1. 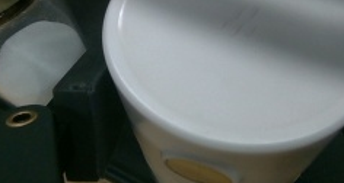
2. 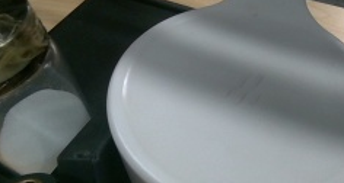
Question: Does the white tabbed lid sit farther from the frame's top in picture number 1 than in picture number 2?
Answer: no

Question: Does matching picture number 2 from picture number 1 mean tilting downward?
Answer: no

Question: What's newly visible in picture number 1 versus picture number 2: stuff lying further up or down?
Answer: down

